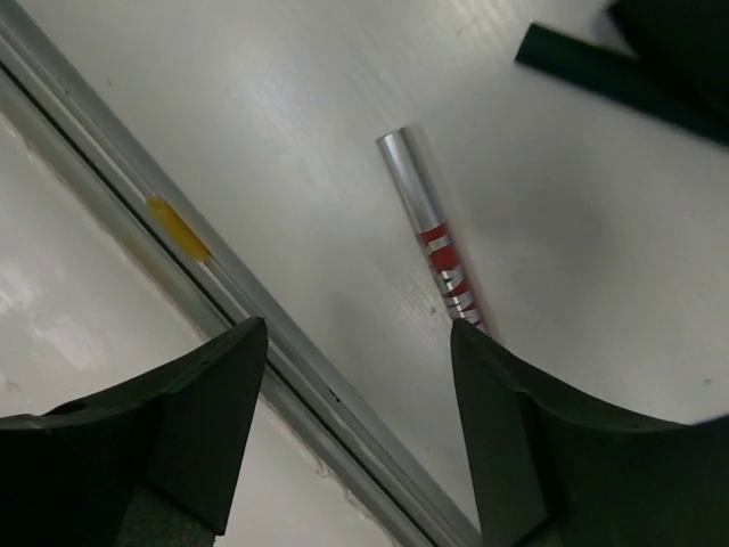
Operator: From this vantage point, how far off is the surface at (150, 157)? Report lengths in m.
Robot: 0.201
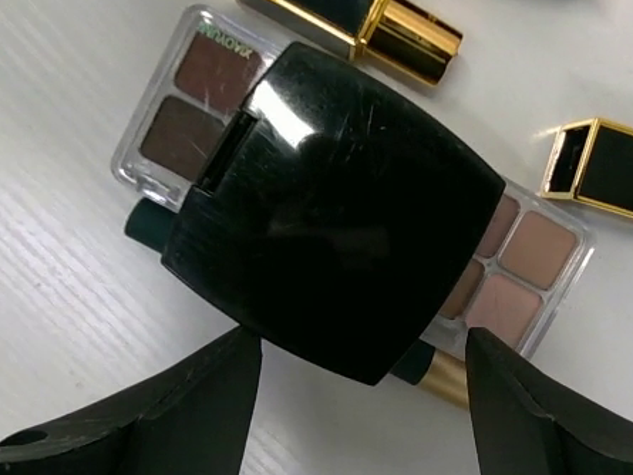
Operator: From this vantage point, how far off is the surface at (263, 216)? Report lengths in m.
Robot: 0.129
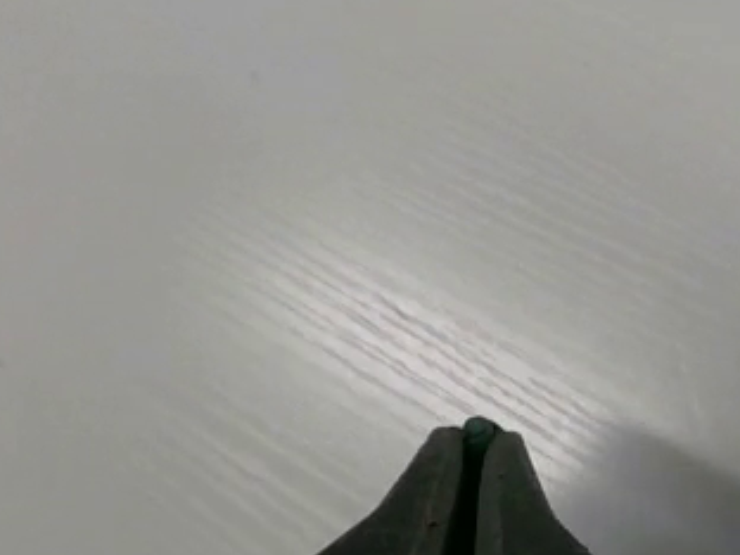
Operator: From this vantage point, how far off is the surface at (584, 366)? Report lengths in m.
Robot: 0.212
